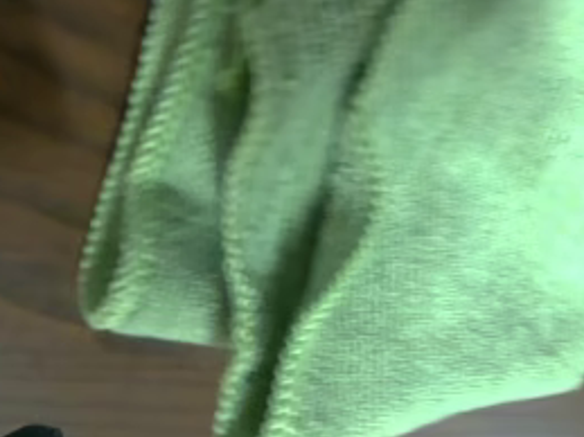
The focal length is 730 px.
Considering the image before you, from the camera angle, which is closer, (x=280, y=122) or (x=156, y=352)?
(x=280, y=122)

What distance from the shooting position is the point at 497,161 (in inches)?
6.65

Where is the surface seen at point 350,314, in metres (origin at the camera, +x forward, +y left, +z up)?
(0.148, -0.012, -0.019)

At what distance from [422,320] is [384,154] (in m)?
0.041

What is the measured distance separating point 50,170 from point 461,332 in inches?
3.79

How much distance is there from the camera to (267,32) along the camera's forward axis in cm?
13.1

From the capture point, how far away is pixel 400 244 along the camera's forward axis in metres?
0.154

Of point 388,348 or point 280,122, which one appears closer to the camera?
point 280,122

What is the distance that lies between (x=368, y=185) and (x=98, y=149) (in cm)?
5.4

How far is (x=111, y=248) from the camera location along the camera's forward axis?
152 mm

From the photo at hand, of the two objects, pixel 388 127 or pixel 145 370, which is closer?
pixel 388 127

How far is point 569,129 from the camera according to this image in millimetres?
174

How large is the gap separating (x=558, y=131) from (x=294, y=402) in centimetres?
9.2

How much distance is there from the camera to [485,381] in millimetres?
178

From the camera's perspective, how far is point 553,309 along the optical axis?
196 millimetres

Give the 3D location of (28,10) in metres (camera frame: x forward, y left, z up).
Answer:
(0.140, 0.047, 0.038)

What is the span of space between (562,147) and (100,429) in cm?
12.7

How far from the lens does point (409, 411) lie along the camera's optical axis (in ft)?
0.530

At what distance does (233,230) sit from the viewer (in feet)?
0.448

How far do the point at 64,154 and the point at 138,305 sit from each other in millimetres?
33

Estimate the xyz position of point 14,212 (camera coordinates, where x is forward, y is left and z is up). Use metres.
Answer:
(0.148, 0.052, 0.001)
